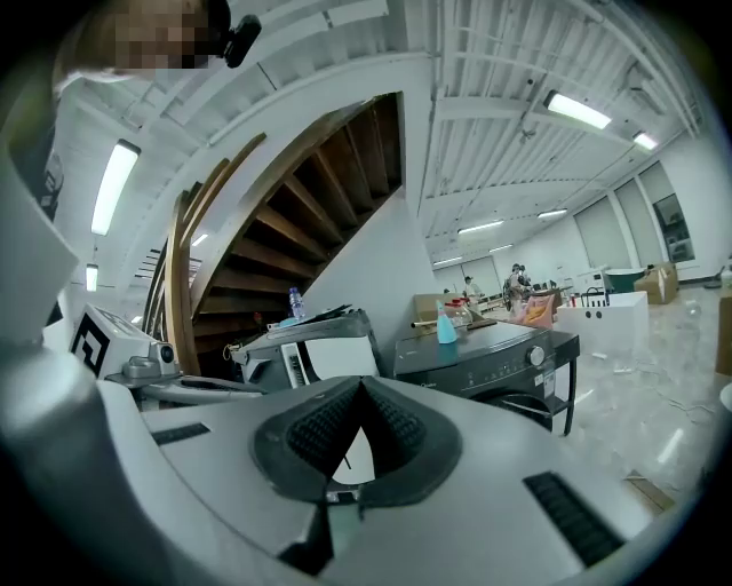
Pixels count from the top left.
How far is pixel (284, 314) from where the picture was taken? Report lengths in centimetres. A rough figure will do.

202 centimetres

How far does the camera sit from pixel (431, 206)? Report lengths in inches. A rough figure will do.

109 inches

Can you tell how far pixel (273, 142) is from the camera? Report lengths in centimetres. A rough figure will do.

90 centimetres

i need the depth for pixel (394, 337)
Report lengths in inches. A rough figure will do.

77 inches

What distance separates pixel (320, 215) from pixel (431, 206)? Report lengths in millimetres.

2226 millimetres

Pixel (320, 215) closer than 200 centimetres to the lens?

yes

